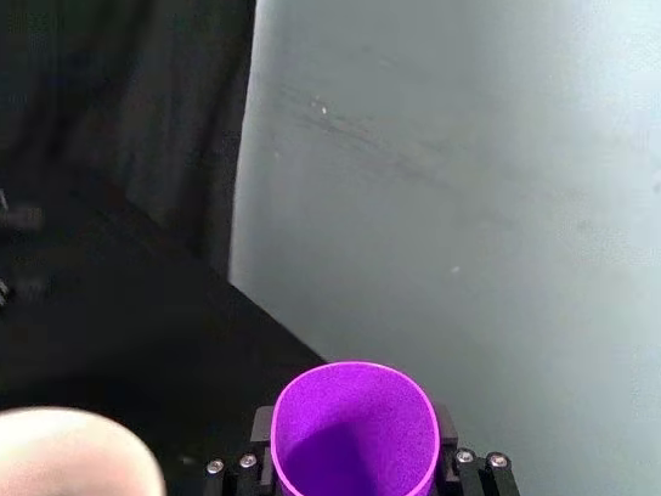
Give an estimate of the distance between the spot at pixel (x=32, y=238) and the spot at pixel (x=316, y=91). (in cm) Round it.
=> 49 cm.
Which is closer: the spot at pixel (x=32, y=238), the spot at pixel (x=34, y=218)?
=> The spot at pixel (x=34, y=218).
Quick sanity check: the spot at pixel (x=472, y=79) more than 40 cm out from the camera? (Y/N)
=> Y.
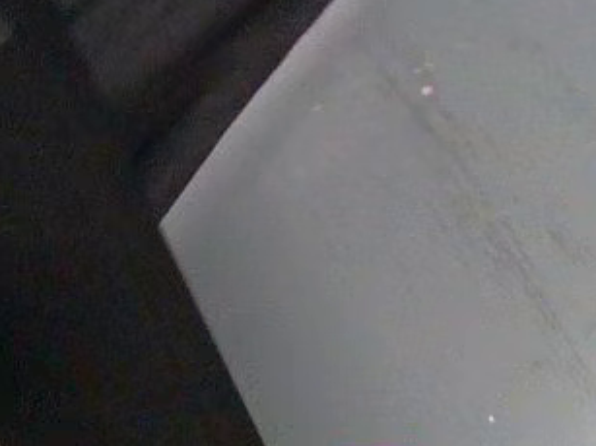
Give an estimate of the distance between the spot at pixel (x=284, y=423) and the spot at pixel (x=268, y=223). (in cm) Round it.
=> 23 cm.
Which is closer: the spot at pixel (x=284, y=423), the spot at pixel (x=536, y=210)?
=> The spot at pixel (x=536, y=210).
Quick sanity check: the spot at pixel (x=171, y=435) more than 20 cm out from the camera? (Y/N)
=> Y.
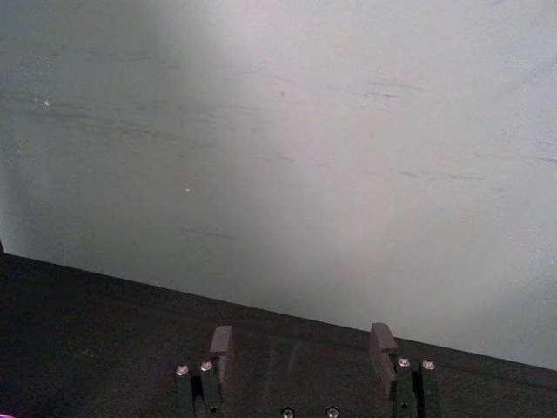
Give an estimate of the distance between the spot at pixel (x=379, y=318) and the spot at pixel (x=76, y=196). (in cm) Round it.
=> 71 cm.
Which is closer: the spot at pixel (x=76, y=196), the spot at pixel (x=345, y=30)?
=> The spot at pixel (x=345, y=30).
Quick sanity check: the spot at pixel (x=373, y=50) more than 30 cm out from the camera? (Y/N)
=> Y.
